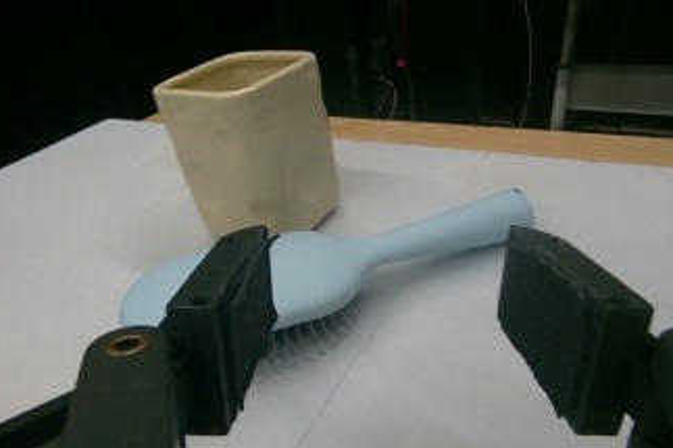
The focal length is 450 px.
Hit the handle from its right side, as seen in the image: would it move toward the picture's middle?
yes
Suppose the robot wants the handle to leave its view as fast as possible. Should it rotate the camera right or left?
left
